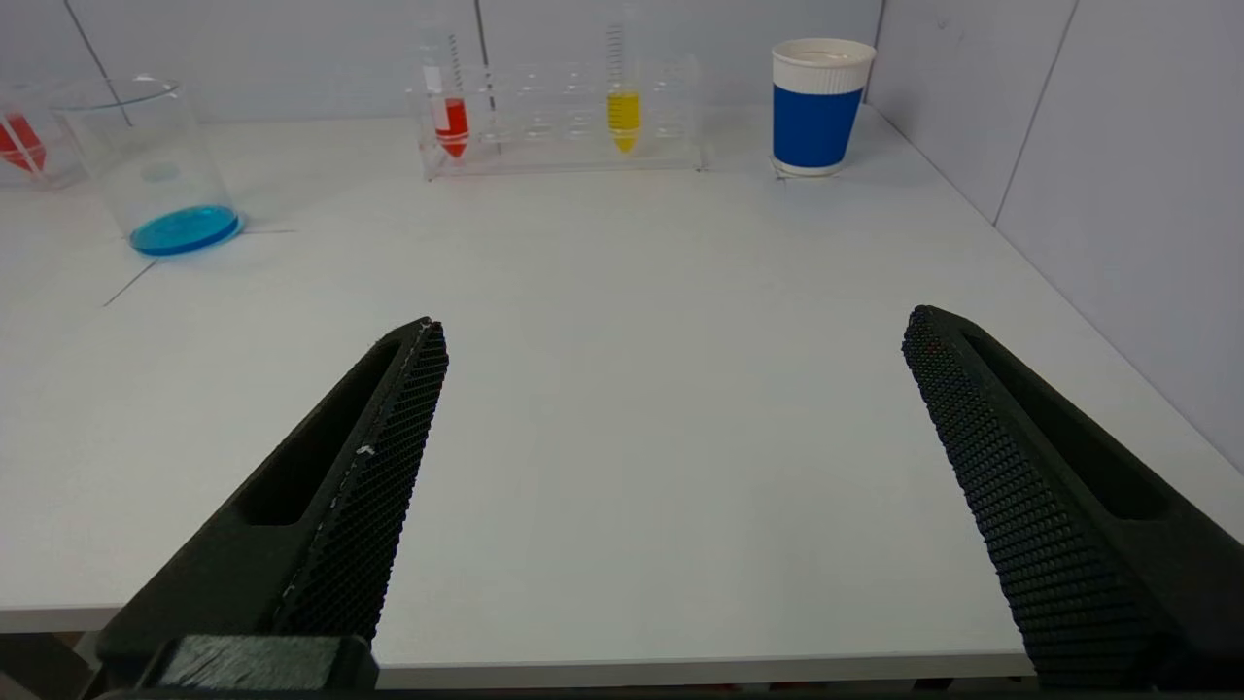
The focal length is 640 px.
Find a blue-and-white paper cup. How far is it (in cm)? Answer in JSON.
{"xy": [822, 66], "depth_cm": 45.9}
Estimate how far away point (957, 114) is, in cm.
49.1
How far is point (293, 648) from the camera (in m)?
0.061
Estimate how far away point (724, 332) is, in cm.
36.0
